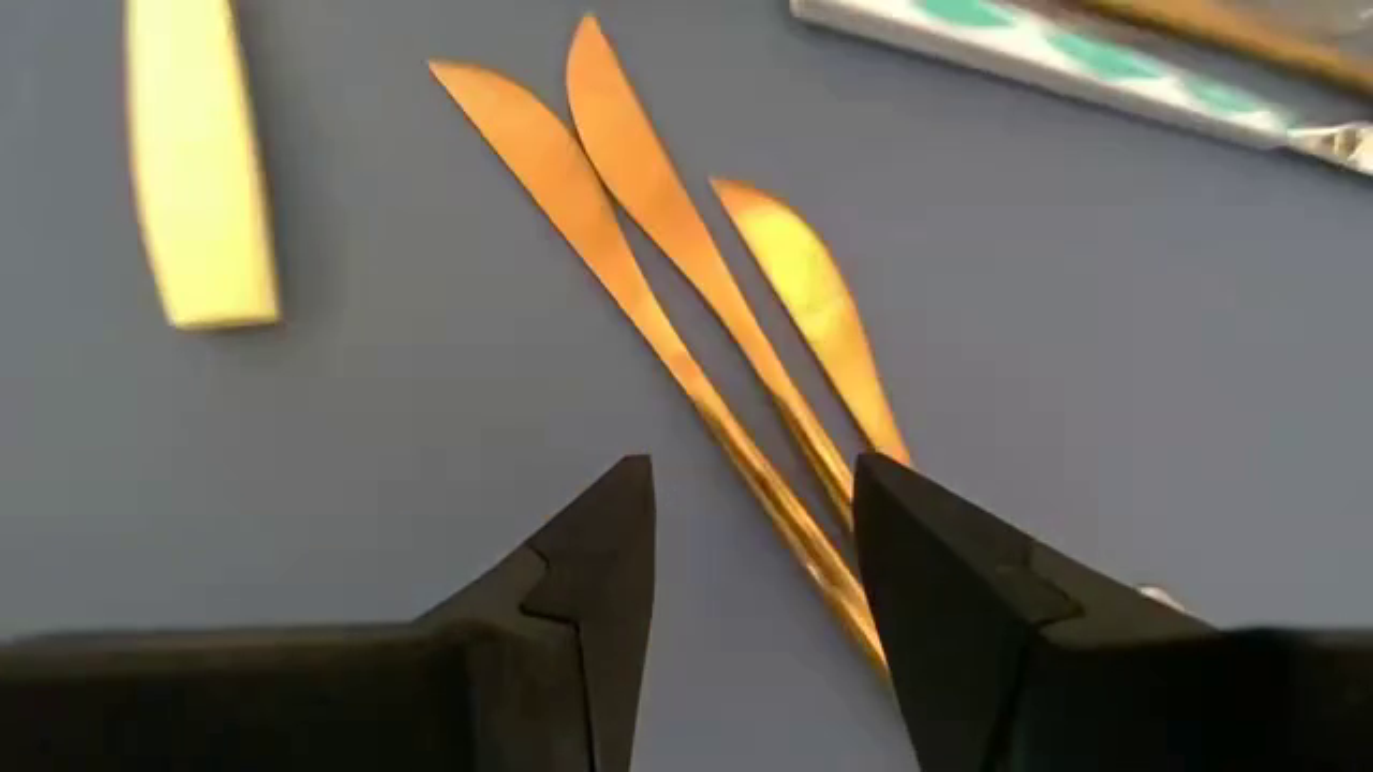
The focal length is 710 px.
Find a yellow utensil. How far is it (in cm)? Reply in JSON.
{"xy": [784, 243], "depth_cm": 15.0}
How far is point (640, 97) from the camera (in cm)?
15.0
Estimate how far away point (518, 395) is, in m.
0.143
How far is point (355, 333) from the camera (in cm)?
14.1
